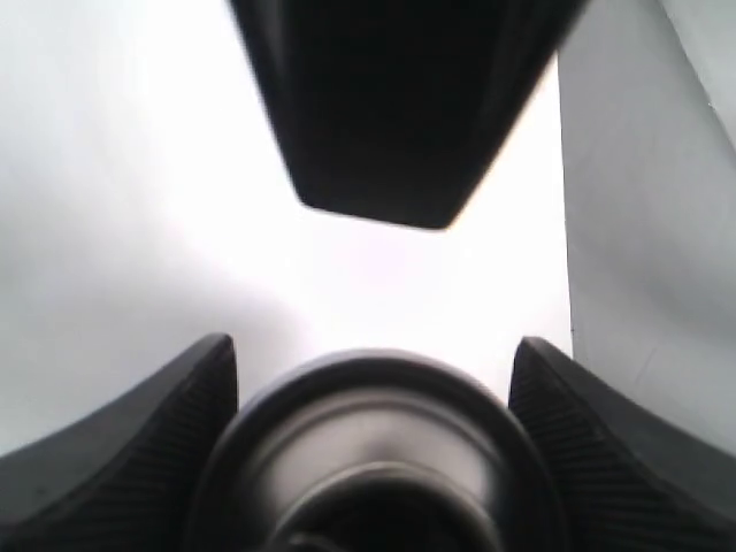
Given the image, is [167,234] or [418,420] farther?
[167,234]

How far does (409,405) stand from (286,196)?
0.148m

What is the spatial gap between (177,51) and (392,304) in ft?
0.518

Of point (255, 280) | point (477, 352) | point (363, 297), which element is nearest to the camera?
point (255, 280)

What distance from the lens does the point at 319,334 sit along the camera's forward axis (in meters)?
0.246

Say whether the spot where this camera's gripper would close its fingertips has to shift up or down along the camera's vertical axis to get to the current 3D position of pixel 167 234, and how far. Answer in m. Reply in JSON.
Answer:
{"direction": "up", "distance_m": 0.040}

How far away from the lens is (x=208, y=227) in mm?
197

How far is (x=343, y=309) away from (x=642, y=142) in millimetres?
558

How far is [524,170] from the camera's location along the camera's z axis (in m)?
0.412

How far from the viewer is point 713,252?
692mm

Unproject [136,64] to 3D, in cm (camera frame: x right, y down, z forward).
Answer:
(-7.0, -5.7, 17.3)

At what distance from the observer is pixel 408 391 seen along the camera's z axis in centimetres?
9.5

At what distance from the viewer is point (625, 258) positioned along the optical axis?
65.1 centimetres

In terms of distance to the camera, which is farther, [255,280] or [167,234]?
[255,280]

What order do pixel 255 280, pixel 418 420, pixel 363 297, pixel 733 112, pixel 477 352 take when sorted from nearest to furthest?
pixel 418 420, pixel 255 280, pixel 363 297, pixel 477 352, pixel 733 112

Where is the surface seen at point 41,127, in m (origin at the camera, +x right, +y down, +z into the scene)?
(-0.087, -0.034, 0.153)

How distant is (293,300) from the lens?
23.2 centimetres

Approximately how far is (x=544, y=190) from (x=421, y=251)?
0.180 meters

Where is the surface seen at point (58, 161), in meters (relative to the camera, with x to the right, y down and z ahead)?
(-0.085, -0.025, 0.157)

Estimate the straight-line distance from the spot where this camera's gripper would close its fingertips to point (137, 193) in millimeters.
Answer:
105

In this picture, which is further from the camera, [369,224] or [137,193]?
[369,224]

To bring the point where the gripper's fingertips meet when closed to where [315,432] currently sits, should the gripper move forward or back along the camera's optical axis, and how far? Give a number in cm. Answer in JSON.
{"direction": "back", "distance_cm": 3.7}

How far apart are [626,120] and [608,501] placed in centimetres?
64.0

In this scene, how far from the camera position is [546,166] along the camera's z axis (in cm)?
44.5

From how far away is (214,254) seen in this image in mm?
200

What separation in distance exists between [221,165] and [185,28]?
0.045m

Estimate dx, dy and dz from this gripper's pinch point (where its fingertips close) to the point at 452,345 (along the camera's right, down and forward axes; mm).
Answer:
(50, 22, 221)
